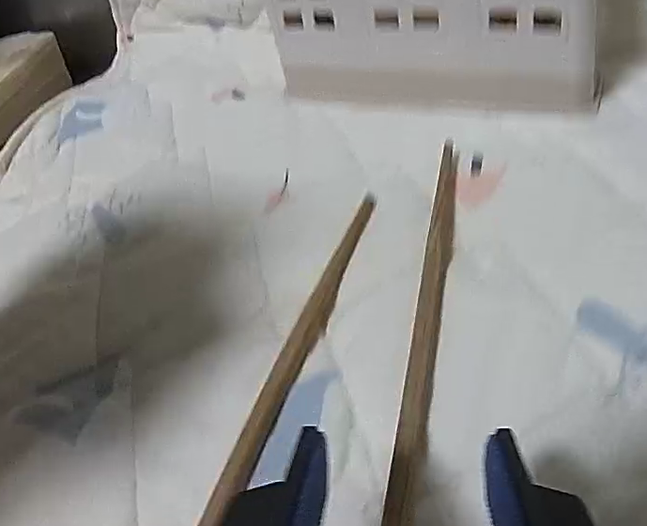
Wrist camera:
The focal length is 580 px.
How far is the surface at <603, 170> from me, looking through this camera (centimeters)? 23.8 cm.
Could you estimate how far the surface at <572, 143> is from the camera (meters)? 0.258 m.
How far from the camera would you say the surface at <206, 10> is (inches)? 17.0 in.
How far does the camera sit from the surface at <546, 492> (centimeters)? 8.8 cm.
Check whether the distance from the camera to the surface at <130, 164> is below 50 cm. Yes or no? Yes.
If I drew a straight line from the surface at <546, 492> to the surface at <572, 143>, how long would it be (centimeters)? 21.2 cm.
